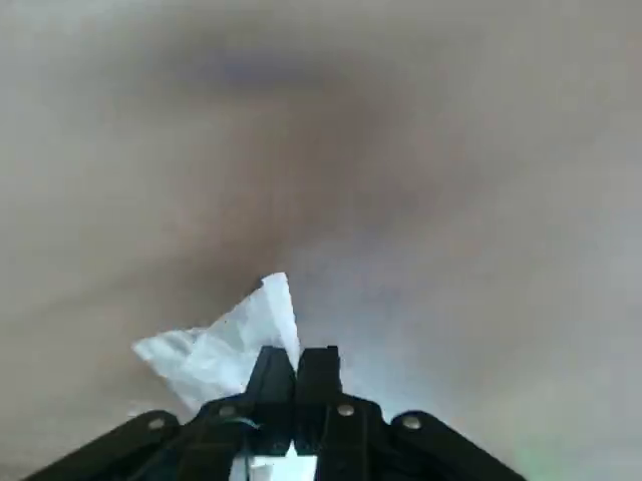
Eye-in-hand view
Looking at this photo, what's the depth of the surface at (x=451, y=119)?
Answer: 0.139 m
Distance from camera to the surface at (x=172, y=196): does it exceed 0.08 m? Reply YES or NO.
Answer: YES
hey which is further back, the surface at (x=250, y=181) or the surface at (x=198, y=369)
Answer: the surface at (x=198, y=369)
